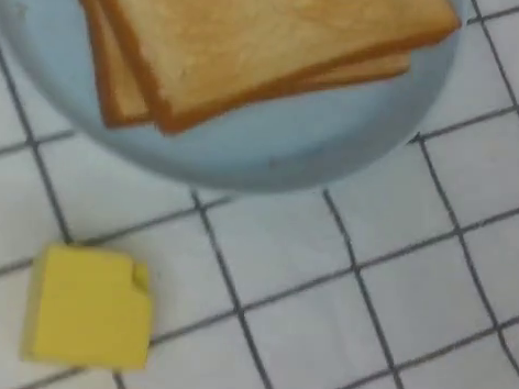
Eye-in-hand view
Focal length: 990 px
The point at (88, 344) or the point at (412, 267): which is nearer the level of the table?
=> point at (412, 267)
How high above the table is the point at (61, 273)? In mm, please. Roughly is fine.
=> 34
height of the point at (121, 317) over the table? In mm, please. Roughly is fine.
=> 34
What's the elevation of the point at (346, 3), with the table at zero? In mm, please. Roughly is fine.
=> 46
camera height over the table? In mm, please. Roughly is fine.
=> 330
